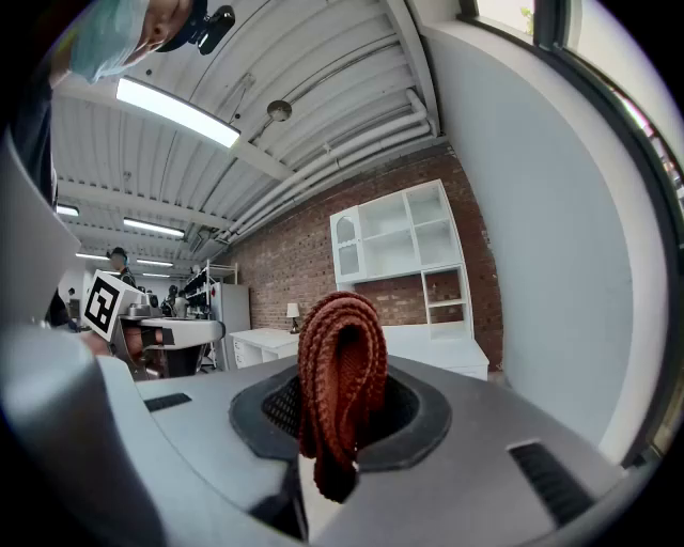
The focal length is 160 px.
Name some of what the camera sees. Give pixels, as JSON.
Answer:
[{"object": "cloth", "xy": [340, 379]}]

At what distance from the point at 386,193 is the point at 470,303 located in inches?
52.16

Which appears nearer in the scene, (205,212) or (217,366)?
(217,366)

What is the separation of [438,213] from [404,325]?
1058mm

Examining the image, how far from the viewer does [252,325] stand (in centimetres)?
272.6

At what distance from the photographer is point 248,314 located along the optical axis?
268.3 centimetres

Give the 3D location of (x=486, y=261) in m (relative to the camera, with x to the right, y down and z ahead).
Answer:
(1.202, -0.090, 1.092)

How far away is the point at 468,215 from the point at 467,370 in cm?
126.8

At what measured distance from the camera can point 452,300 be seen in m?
1.11

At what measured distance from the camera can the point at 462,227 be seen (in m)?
1.21

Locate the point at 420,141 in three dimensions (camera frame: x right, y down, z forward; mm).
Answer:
(786, -1327, 1287)

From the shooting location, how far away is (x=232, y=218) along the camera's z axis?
295.5cm

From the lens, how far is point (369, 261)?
1382 mm

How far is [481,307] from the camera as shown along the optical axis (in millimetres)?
1087

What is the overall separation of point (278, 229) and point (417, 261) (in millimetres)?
2227

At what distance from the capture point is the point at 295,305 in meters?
2.02

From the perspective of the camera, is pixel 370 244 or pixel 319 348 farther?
pixel 370 244

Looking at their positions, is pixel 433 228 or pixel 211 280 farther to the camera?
pixel 211 280
